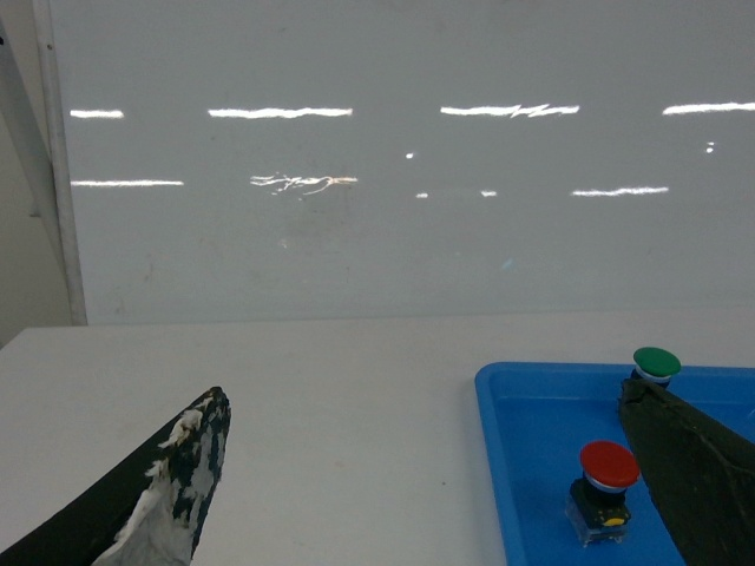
Q1. How big is the sideways gap from the hand to the green button seen at (656,362), and which way?
A1. 0.230 meters to the right

Q2. Can you tell how far the green button seen at (656,362) is from the camera?
A2. 0.423 meters

